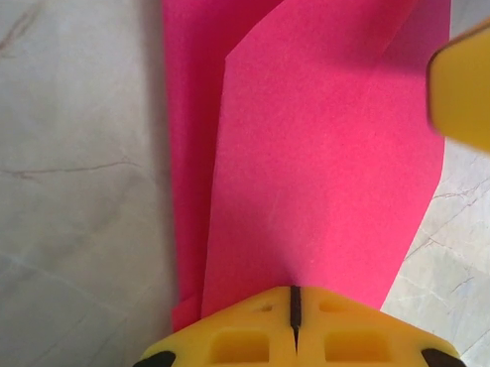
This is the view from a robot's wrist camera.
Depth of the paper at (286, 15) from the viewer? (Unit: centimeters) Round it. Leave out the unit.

8

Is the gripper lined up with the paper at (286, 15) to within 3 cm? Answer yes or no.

No.

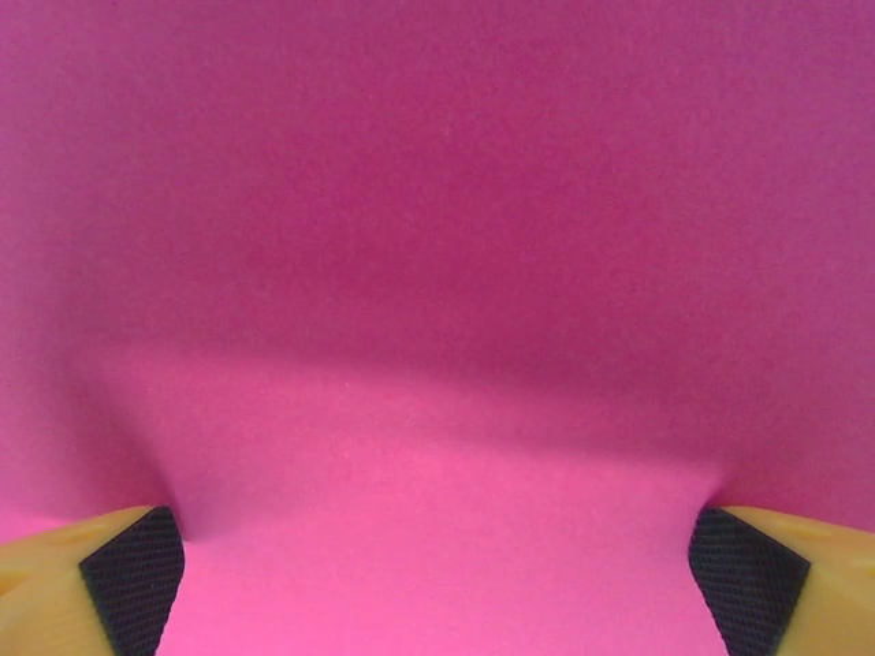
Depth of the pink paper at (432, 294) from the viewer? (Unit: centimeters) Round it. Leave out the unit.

7

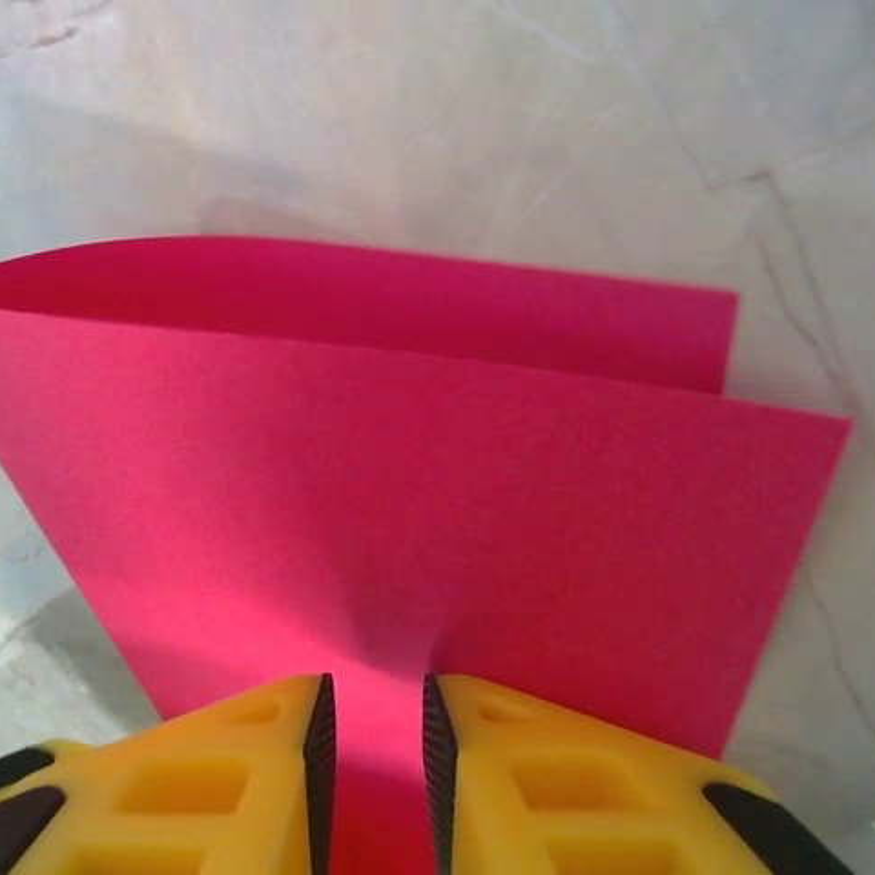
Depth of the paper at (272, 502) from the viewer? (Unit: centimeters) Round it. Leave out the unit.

9

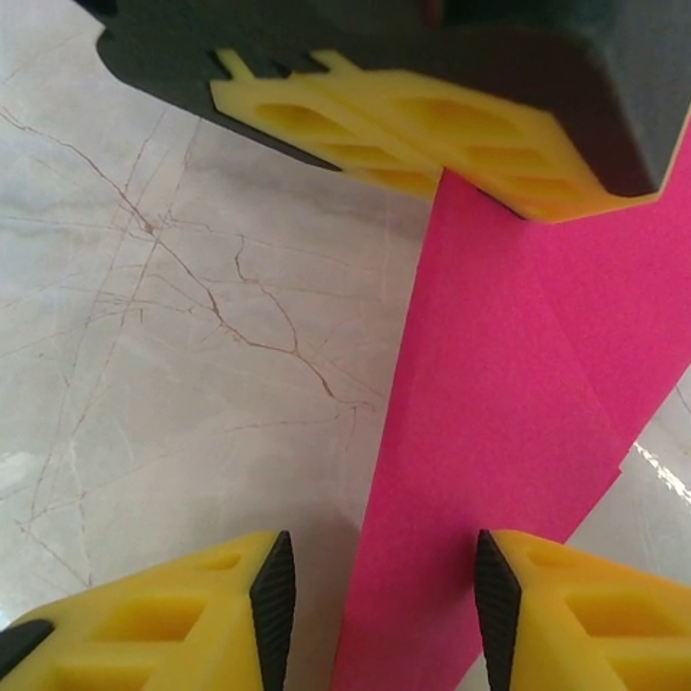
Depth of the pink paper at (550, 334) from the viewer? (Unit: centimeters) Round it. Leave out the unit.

11

